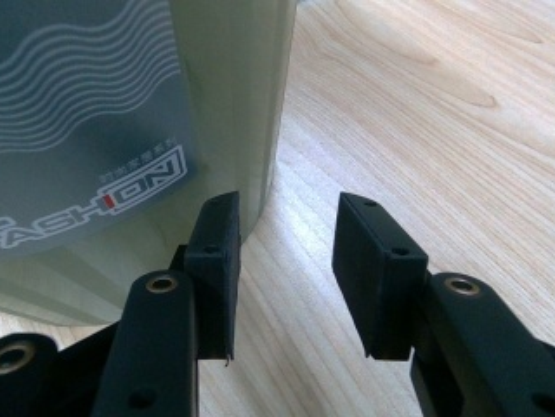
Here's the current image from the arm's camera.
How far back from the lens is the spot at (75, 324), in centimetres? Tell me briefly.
Seen from the camera, the spot at (75, 324) lies at a depth of 13.3 centimetres.
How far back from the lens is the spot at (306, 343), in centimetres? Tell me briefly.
Seen from the camera, the spot at (306, 343) lies at a depth of 14.4 centimetres.
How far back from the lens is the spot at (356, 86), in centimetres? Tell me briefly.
Seen from the camera, the spot at (356, 86) lies at a depth of 21.6 centimetres.
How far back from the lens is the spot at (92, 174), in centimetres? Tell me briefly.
Seen from the camera, the spot at (92, 174) lies at a depth of 7.0 centimetres.
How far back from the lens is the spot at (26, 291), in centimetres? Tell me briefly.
Seen from the camera, the spot at (26, 291) lies at a depth of 9.7 centimetres.
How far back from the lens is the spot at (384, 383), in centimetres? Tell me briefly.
Seen from the camera, the spot at (384, 383) lies at a depth of 13.7 centimetres.
